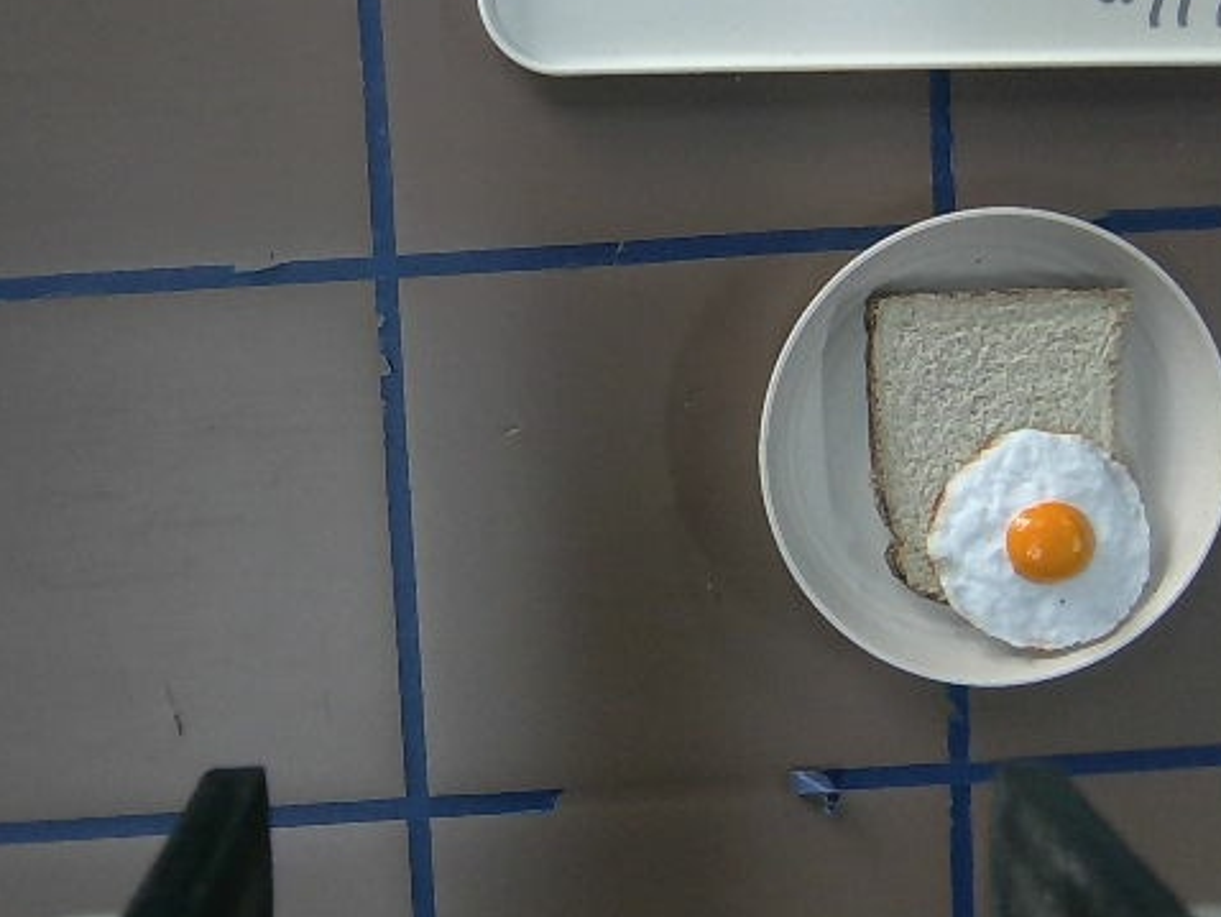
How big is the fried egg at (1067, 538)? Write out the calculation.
Real size: about 9.3 cm
Endpoints: (928, 538), (1148, 538)
Size in pixels = 1148 - 928 = 220 px
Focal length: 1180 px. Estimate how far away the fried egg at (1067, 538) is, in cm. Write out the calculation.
Depth = focal length * real size / size in pixels = 1180 * 9.3 / 220 = 49.9 cm
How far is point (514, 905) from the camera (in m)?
0.530
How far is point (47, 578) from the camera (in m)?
0.518
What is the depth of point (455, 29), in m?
0.503
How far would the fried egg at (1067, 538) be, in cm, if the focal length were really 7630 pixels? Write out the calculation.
Depth = focal length * real size / size in pixels = 7630 * 9.3 / 220 = 322.5 cm
